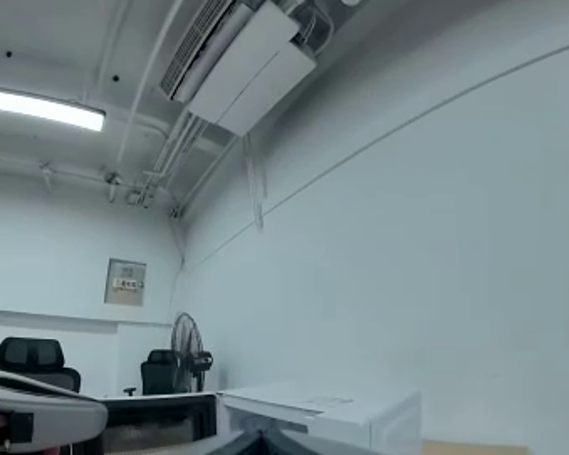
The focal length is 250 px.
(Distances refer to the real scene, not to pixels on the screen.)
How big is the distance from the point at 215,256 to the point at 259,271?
0.744 metres

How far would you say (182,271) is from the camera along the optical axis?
9.641 ft

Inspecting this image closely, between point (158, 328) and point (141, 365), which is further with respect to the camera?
point (158, 328)

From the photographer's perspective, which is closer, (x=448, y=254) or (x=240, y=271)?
(x=448, y=254)

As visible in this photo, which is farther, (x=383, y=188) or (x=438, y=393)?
(x=383, y=188)

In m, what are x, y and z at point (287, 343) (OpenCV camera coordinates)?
(0.025, 0.657, 1.340)

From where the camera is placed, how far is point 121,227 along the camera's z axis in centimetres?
273.9

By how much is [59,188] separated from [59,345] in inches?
93.77

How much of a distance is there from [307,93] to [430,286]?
5.575 ft

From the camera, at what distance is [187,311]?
2547mm

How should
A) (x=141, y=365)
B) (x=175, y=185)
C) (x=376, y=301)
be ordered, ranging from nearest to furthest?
(x=376, y=301) → (x=141, y=365) → (x=175, y=185)

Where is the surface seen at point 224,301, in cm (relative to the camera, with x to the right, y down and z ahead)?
(-50.8, 60.4, 200.8)

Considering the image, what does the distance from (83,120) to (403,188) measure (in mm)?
2204

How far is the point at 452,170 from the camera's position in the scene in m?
0.974

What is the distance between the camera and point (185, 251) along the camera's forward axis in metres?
3.012

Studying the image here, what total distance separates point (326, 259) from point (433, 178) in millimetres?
639

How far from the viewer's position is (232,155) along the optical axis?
261.7 centimetres

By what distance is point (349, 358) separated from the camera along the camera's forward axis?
1026 millimetres

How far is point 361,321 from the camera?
1.055 metres

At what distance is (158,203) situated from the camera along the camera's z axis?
3099 millimetres

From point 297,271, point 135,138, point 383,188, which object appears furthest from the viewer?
point 135,138

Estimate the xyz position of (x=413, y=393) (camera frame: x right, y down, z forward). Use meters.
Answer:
(0.270, 0.315, 0.405)

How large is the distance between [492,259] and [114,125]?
2974 mm
